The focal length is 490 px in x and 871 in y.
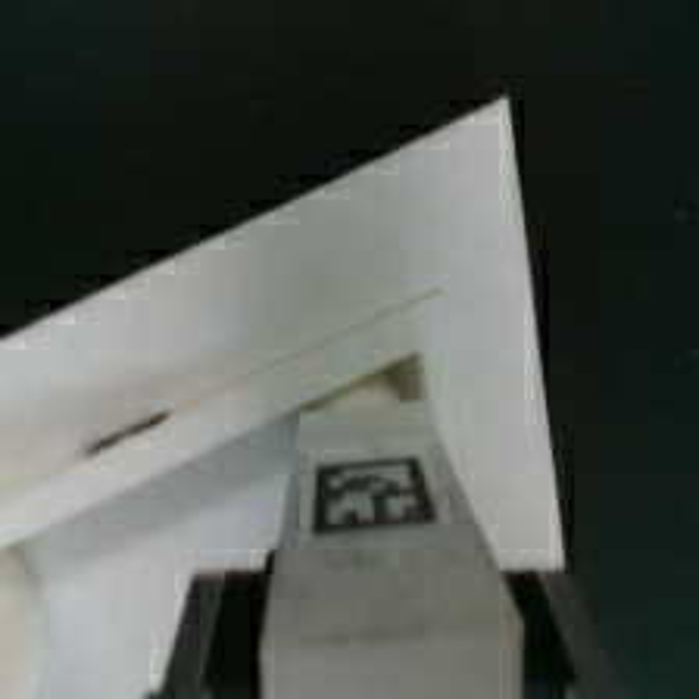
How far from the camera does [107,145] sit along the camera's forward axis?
147 mm

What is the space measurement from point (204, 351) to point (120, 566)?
65 millimetres

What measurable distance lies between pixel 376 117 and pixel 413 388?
47 millimetres

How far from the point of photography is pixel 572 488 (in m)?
0.15

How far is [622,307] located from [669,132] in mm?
30

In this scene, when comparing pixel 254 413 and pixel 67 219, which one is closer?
pixel 254 413

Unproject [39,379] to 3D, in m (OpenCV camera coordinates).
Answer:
(-0.080, 0.005, 0.125)

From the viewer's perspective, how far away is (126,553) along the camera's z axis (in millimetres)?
158

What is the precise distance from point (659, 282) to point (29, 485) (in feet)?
0.58

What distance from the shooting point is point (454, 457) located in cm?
12.4

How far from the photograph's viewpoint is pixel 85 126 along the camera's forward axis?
0.15 metres

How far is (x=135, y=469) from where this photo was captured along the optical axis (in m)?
0.13

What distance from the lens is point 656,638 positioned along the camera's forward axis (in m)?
0.15

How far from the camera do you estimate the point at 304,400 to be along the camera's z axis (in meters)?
0.12

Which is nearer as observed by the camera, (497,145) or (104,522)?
(497,145)

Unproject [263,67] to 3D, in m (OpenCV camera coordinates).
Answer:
(-0.026, -0.045, 0.142)

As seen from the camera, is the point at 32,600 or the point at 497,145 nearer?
the point at 497,145

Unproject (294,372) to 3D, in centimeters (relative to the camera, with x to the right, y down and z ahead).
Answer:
(-1.5, 0.4, 12.3)

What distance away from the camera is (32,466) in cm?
12.8

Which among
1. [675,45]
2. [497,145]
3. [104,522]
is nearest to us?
[497,145]

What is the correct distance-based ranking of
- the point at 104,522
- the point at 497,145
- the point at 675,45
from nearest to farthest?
the point at 497,145, the point at 675,45, the point at 104,522

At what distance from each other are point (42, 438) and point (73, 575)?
4.4cm

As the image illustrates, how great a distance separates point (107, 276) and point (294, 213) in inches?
2.72
